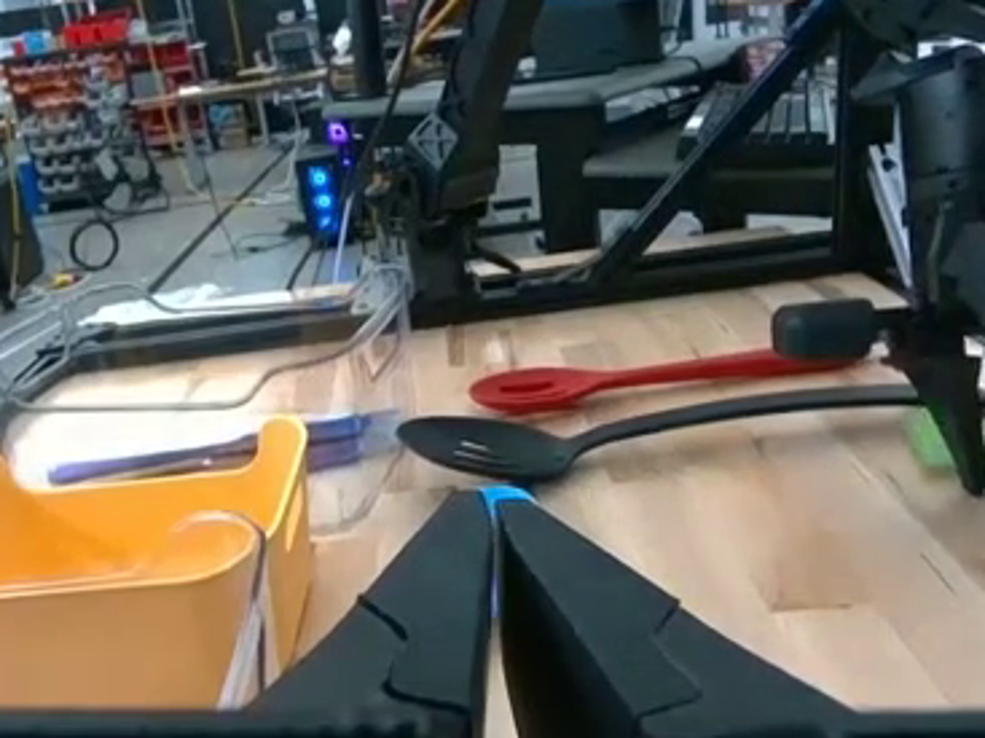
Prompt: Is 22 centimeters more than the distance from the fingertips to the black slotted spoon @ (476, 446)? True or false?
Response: False

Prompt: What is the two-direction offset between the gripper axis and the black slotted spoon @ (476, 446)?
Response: Right: 2.7 centimeters / down: 15.8 centimeters

